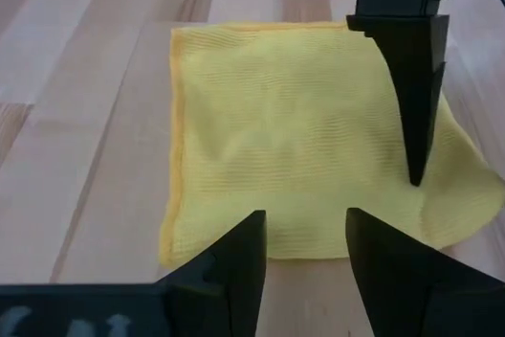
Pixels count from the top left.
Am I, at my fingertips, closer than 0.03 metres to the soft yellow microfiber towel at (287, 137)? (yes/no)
No.
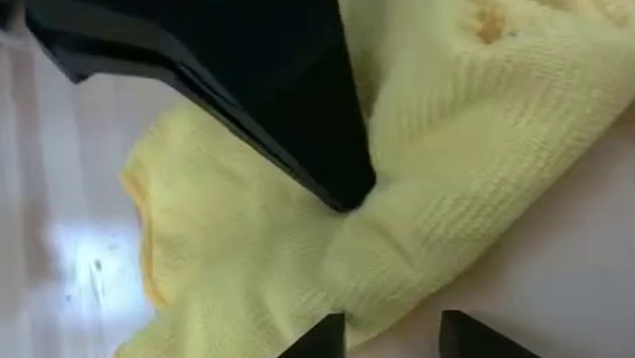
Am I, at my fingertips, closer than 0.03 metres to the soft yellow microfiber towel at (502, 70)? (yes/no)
No.
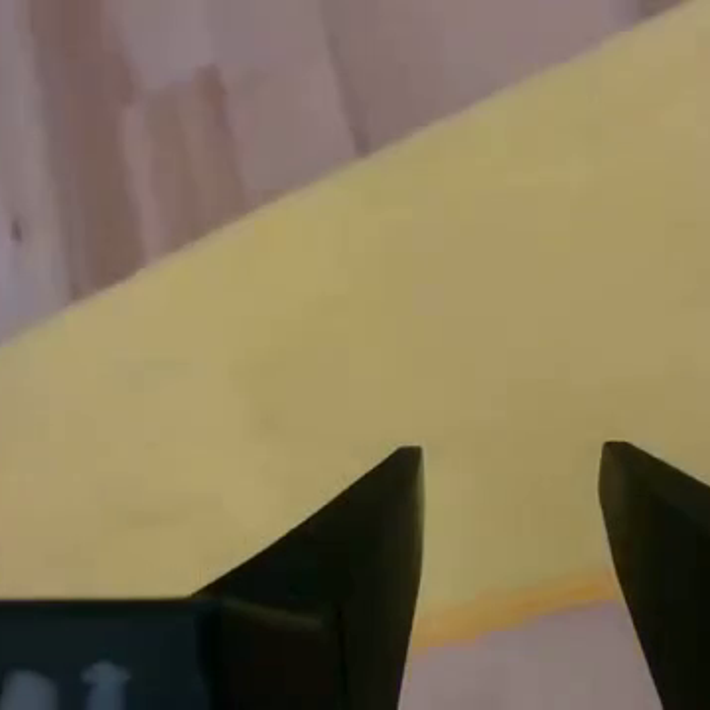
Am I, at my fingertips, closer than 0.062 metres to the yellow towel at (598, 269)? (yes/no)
No.
